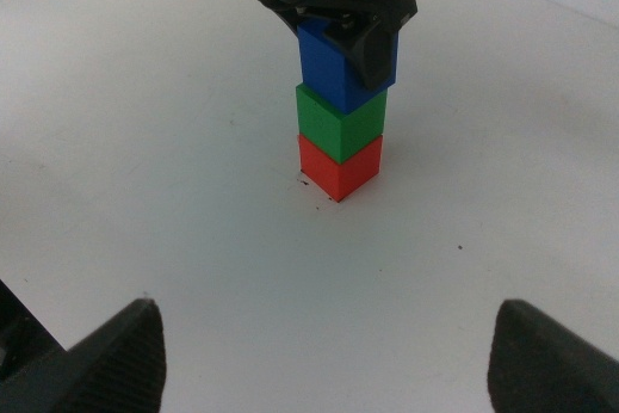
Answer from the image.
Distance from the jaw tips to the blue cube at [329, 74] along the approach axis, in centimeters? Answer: Close to 27.1 cm.
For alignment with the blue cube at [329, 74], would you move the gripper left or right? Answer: Right, judging by the image.
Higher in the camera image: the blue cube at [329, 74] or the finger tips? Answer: In the camera image, the blue cube at [329, 74] appears higher than the finger tips.
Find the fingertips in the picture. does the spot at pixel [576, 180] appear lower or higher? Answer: The spot at pixel [576, 180] is higher in the picture.
